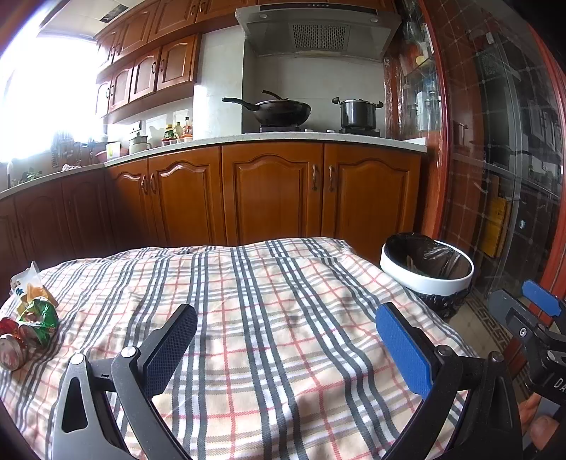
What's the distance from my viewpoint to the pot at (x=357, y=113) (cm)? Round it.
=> Its depth is about 85 cm.
